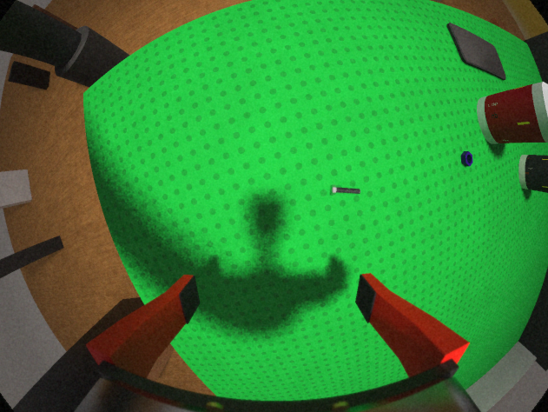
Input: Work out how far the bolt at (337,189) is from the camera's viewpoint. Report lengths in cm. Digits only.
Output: 17.3
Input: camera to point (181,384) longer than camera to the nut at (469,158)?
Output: yep
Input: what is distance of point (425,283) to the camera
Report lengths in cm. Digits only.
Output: 19.6
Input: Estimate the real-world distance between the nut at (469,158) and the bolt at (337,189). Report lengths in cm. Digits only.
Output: 18.8
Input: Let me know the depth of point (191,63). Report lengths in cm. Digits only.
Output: 16.0
